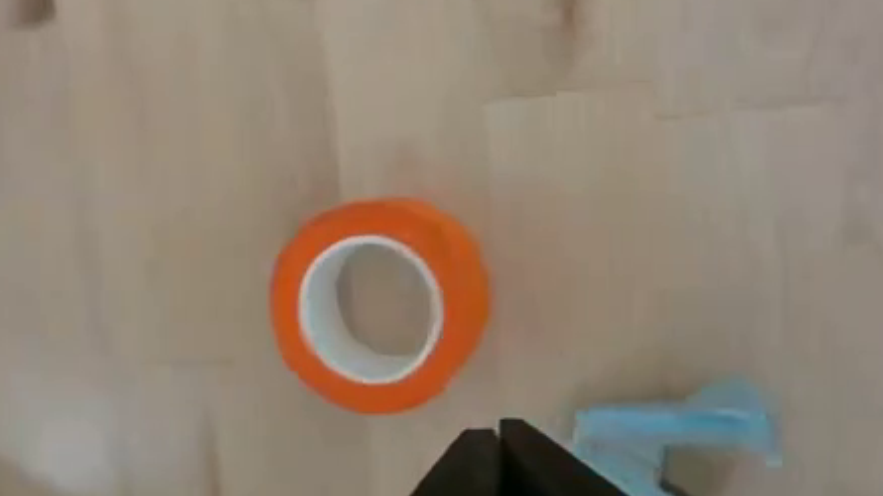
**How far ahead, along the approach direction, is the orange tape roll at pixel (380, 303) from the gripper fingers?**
10.5 centimetres

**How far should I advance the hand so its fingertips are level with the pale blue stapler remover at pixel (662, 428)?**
7.3 centimetres

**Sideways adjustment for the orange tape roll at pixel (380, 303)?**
2.7 centimetres to the left

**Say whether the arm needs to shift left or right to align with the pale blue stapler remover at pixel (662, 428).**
Right

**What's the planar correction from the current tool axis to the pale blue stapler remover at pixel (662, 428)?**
5.7 centimetres to the right and 3.7 centimetres down

